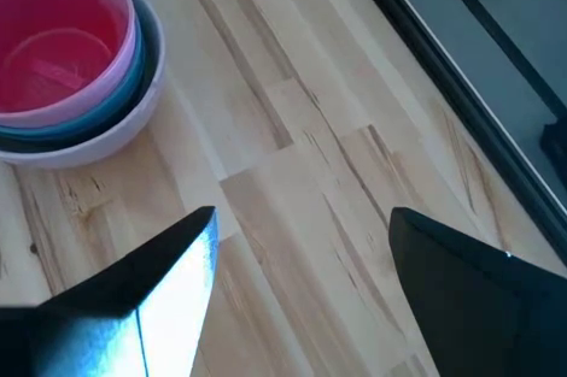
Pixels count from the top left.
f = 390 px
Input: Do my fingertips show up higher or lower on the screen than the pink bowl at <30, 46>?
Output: lower
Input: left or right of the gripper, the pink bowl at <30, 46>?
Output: left
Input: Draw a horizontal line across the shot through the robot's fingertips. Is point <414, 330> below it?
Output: yes
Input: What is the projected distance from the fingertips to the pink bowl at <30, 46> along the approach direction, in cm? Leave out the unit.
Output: 26.3
